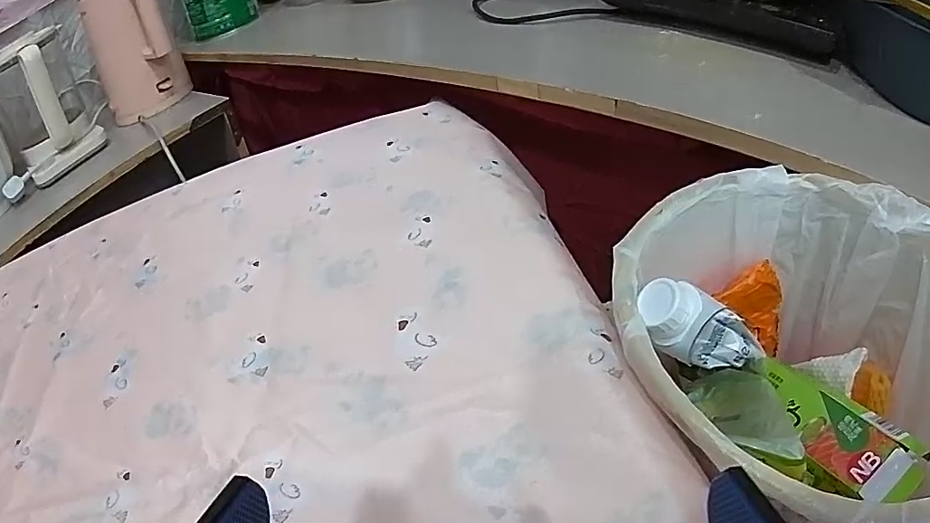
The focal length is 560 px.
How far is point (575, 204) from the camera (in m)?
0.648
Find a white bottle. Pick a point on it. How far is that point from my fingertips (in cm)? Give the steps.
Where the fingertips would meet: pixel (482, 459), depth ≈ 13.1 cm
White bottle: pixel (691, 329), depth ≈ 26.3 cm
Forward = object depth − fingertip depth = 26.3 − 13.1 = 13.2 cm
Right of the fingertips ≈ 10.3 cm
Down from the fingertips ≈ -2.7 cm
Distance = √(forward² + right² + down²) = √(13.2² + 10.3² + (-2.7)²) = 17.0 cm
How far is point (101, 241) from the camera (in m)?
0.421
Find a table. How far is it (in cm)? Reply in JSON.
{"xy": [266, 361], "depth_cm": 28.9}
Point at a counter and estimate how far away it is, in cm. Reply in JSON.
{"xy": [664, 80], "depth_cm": 42.2}
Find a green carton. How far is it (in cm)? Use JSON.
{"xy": [858, 442], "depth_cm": 26.1}
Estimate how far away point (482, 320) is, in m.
0.288
